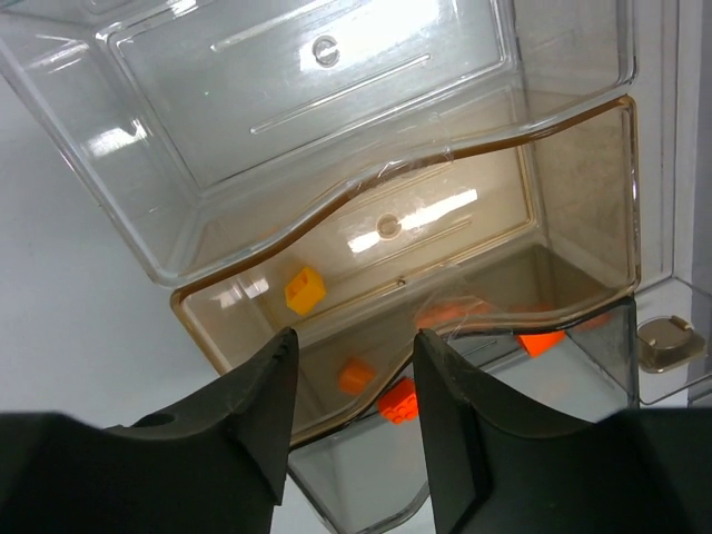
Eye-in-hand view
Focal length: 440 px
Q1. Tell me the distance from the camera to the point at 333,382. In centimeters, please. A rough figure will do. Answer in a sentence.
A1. The camera is 24 cm from the point at 333,382.

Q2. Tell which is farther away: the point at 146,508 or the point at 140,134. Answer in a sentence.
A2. The point at 140,134 is the farther one.

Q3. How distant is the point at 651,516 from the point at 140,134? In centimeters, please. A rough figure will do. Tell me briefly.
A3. ~19 cm

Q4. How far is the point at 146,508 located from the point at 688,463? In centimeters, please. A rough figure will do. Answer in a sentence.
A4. It's about 5 cm.

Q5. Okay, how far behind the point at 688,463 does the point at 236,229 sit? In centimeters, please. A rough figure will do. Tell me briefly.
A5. Close to 16 cm.

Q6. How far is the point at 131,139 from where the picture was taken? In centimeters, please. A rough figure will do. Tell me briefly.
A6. 17 cm or so.

